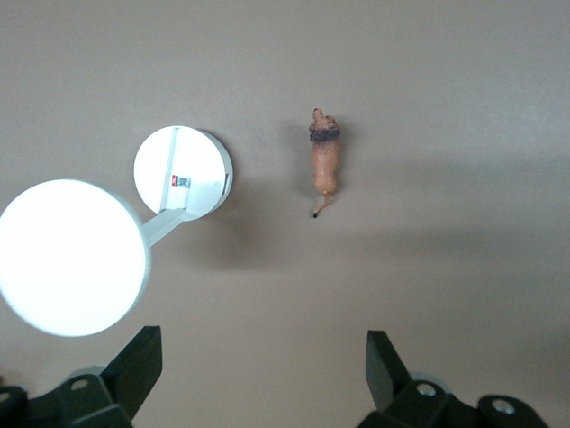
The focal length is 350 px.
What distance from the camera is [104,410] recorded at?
8.8 centimetres

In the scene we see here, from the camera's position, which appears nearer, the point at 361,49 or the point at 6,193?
the point at 361,49

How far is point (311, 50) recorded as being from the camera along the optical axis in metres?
0.42

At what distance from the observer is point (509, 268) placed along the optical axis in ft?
1.43

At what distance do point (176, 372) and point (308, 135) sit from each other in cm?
39.2

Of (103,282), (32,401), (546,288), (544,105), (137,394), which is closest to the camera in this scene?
(32,401)

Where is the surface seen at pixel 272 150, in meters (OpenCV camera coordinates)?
(-0.016, -0.081, 0.446)

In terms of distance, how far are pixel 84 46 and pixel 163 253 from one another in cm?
28.9

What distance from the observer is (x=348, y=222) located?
0.45 meters

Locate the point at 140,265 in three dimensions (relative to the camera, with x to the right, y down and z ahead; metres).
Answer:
(-0.105, 0.037, 0.253)

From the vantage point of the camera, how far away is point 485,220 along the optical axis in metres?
0.43

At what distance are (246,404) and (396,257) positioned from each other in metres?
0.31

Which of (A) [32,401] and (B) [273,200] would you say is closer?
(A) [32,401]

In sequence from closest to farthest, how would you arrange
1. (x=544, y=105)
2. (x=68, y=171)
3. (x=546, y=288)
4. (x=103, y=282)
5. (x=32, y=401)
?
(x=32, y=401) < (x=103, y=282) < (x=544, y=105) < (x=546, y=288) < (x=68, y=171)

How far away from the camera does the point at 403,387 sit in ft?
0.36

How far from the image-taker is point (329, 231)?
1.492ft

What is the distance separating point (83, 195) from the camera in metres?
0.25

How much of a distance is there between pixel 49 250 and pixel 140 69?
0.29 meters

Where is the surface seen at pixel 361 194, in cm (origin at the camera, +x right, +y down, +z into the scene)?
(9.7, -2.5, 44.2)

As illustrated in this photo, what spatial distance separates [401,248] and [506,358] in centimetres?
20.6

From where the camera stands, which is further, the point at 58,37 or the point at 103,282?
the point at 58,37

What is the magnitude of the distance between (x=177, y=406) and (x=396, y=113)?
1.709ft

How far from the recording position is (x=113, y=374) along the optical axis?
0.11 meters
